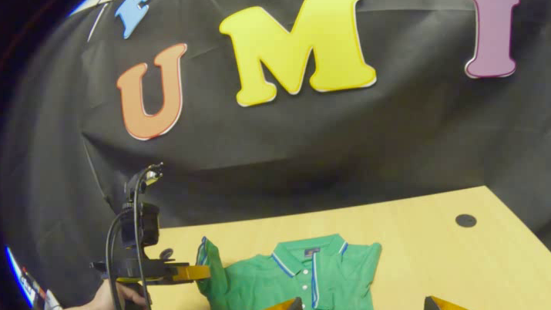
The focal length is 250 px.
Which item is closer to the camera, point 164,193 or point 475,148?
point 475,148

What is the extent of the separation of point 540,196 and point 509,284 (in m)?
0.45

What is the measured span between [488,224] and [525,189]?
0.26 m

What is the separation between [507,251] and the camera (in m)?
0.29

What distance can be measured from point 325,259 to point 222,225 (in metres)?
0.39

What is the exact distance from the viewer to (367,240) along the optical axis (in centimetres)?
47.8

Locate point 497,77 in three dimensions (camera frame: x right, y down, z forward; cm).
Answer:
(47.4, -25.2, 40.3)

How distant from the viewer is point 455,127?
49.6 cm

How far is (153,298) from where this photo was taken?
482 mm

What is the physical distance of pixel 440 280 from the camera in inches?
11.97

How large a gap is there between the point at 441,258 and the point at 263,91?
1.865 ft

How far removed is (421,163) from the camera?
22.06 inches

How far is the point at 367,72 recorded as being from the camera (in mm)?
516

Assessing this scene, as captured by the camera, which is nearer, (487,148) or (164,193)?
(487,148)

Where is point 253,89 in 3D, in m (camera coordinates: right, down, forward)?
(-0.063, -0.183, 0.615)

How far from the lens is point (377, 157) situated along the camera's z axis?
58.9cm

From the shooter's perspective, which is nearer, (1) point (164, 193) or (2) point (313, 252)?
(2) point (313, 252)

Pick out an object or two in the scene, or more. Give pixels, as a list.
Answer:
- raised sleeve (218,273)
